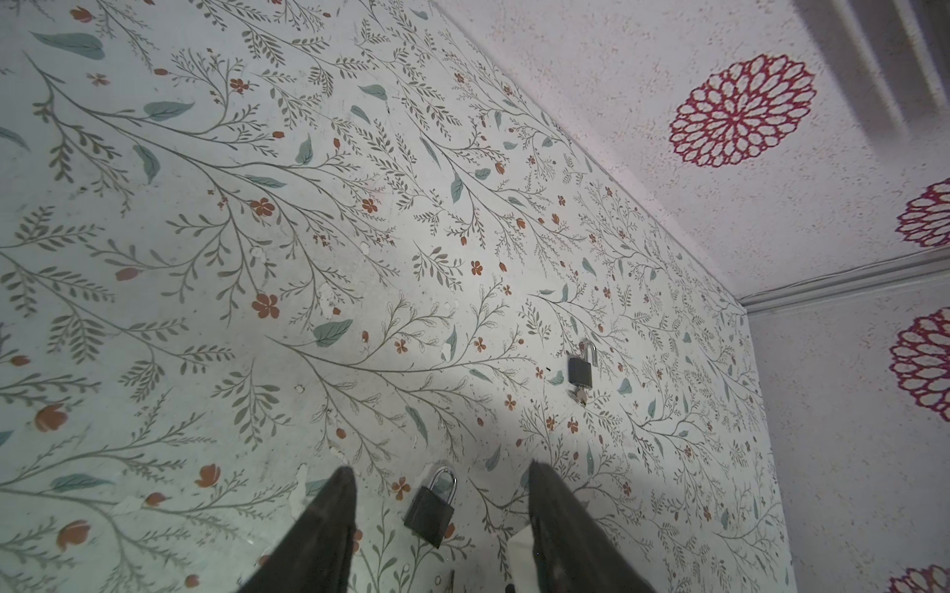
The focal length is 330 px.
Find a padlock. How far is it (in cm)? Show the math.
Position in the image: (430, 511)
Edges: (416, 494), (453, 513)
Size in the image = √((453 - 416)² + (513 - 494)²) = 42 px
Actual size ≈ 3.4 cm
Depth = focal length × actual size / size in the image = 330 × 3.4 / 42 = 26.7 cm
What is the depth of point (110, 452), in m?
0.182
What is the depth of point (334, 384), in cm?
25.3
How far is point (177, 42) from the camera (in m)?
0.265
